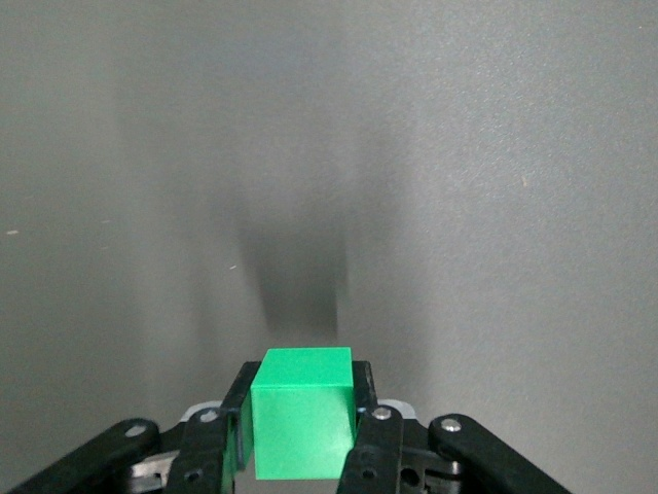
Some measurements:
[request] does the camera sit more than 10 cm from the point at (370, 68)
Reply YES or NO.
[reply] YES.
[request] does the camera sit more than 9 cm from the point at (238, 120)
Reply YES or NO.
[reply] YES.
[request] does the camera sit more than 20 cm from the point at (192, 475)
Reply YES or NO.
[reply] NO.
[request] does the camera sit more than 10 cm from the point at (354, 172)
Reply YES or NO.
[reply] YES.
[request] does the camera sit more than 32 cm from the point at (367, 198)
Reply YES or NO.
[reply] NO.
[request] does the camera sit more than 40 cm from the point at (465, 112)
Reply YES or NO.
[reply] NO.
